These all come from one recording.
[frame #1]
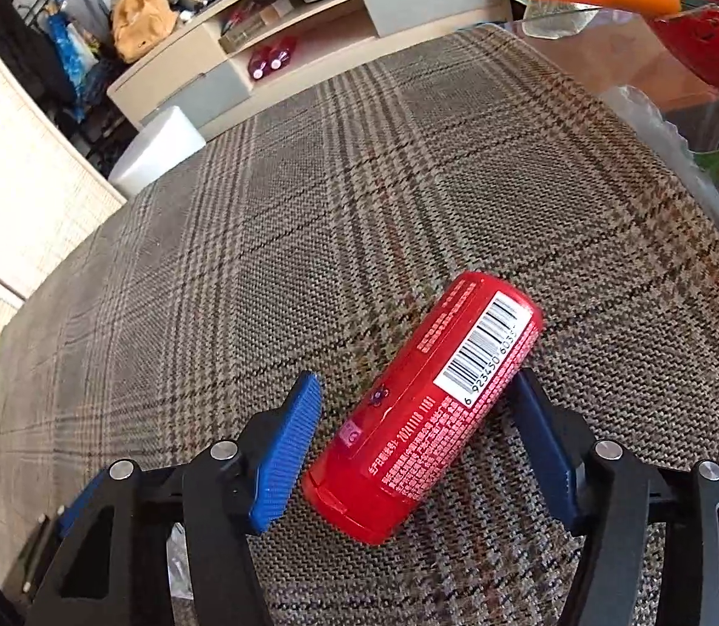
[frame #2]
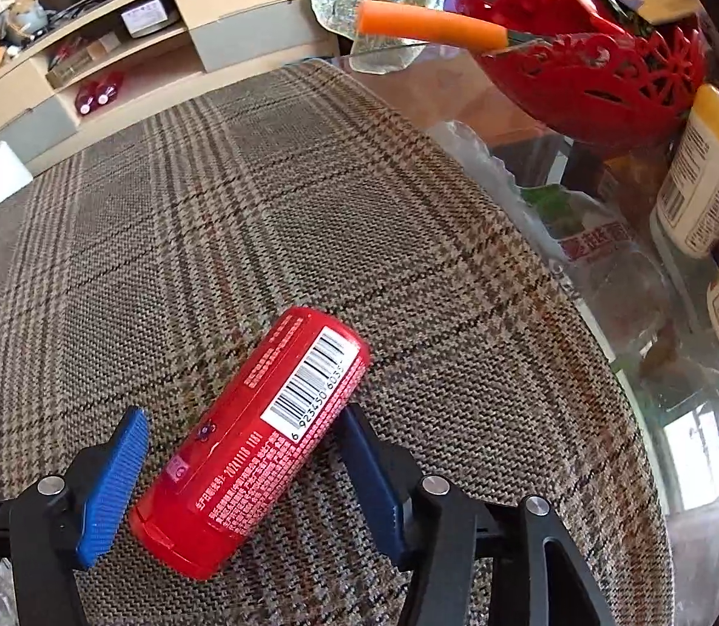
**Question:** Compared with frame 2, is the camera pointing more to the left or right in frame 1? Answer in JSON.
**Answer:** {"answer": "left"}

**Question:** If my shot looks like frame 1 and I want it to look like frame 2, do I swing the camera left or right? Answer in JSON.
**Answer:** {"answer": "right"}

